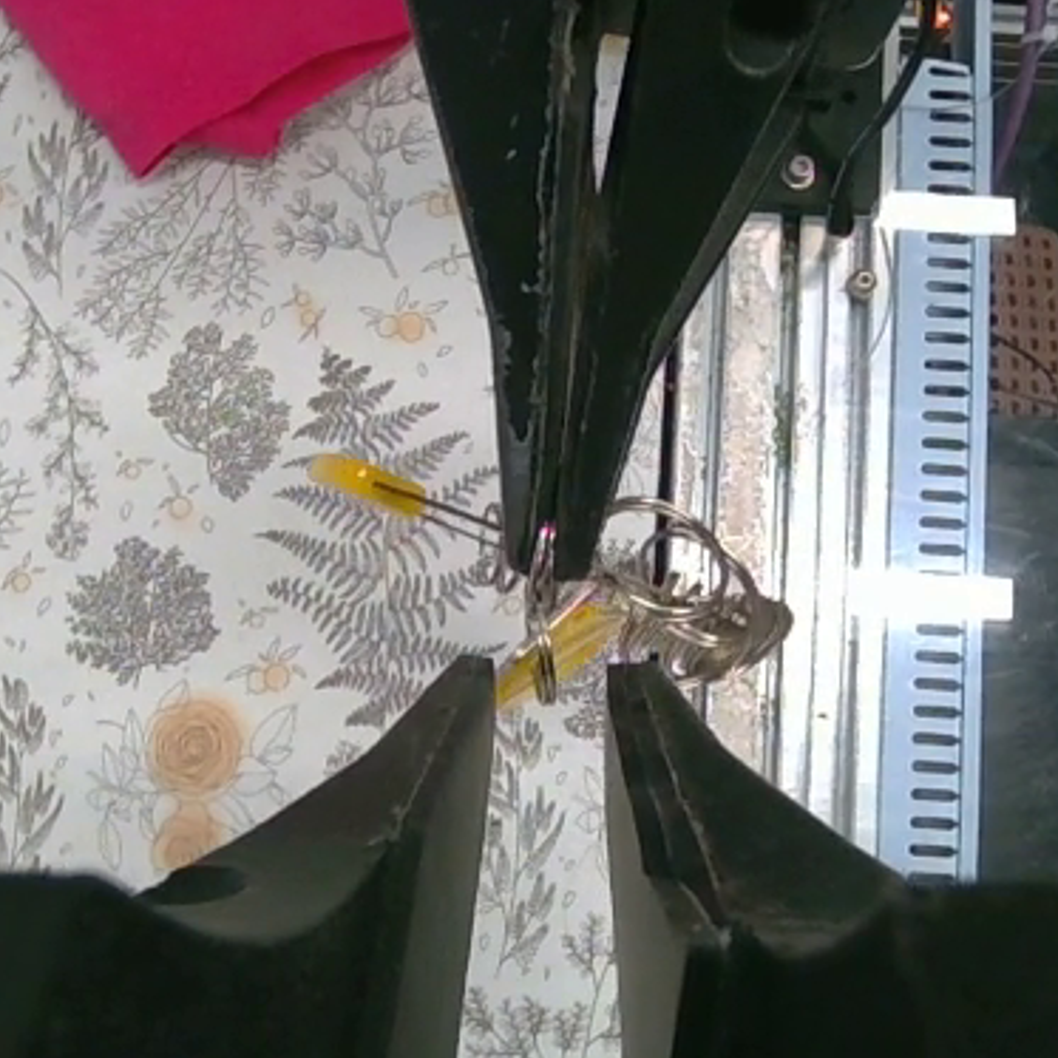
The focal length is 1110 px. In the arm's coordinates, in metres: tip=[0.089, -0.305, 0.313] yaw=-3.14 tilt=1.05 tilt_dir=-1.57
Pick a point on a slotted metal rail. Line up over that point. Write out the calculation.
Slotted metal rail: pixel (923, 500)
Where the gripper would land: (542, 719)
Offset right in the image ≈ 0.155 m
Offset up in the image ≈ 0.090 m
Image right, in the arm's axes = (cos(yaw), sin(yaw)) = (cos(-3.14), sin(-3.14)) = (-1.000, -0.002)
Image up, in the arm's axes = (-sin(yaw), cos(yaw)) = (0.002, -1.000)
Move = offset right × image right + offset up × image up = 0.155 × (-1.000, -0.002) + 0.090 × (0.002, -1.000) = (-0.155, -0.090) m
Goal = tip + move = (0.089, -0.305) + (-0.155, -0.090) = (-0.066, -0.395) m
Length of the move = √((-0.155)² + (-0.090)²) = 0.179 m
Already lined up (within 0.02 m)? 0.179 ≥ 0.02, so no
